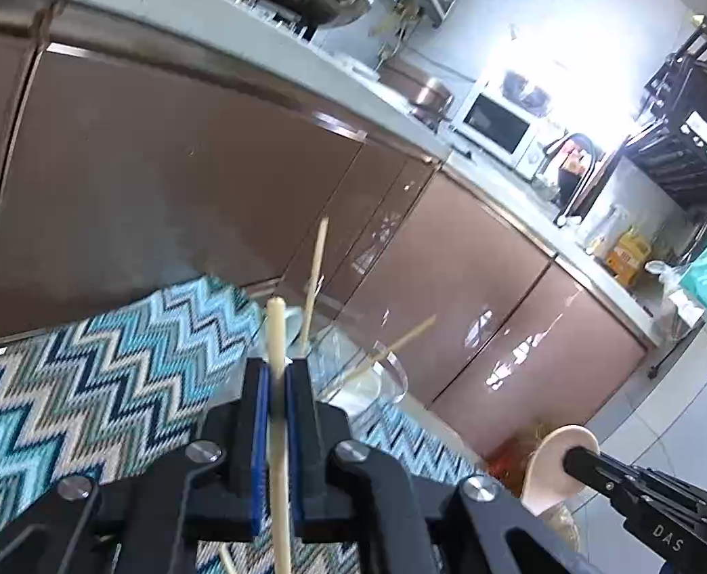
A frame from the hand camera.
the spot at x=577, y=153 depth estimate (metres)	1.5
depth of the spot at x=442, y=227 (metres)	1.2
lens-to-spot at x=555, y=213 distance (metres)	1.5
